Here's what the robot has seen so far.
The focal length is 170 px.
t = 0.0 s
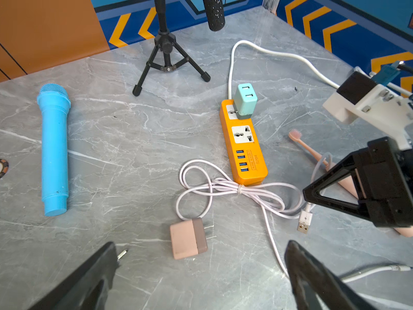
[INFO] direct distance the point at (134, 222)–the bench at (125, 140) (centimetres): 14.3
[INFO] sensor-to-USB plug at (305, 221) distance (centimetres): 24.6
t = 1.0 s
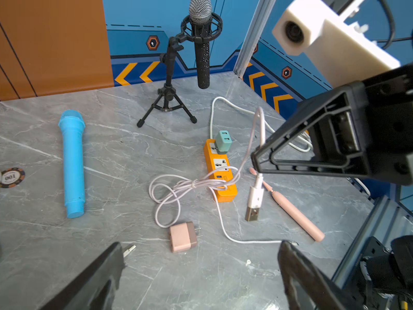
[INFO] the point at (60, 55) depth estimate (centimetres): 42.9
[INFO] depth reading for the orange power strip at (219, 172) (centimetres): 42.2
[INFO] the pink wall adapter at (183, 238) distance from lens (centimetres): 31.8
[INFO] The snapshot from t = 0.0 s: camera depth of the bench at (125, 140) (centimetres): 32.3
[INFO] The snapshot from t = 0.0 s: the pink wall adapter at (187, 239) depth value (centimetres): 23.0
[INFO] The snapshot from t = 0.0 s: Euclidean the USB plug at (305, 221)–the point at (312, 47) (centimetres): 48.6
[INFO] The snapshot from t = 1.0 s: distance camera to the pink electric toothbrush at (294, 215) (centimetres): 42.7
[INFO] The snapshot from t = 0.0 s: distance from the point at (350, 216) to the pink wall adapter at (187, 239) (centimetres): 26.3
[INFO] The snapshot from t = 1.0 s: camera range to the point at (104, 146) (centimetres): 40.8
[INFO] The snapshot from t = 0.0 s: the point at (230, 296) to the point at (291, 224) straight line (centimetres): 13.1
